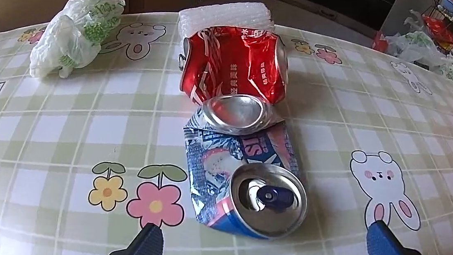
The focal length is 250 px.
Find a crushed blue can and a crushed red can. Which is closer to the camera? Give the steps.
Crushed blue can: at (245, 186), depth ≈ 15.8 cm
Crushed red can: at (224, 60), depth ≈ 22.6 cm
Comparison: 15.8 < 22.6
Closer: crushed blue can
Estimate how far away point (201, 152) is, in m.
0.18
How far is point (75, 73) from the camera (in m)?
0.21
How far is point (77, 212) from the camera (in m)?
0.14
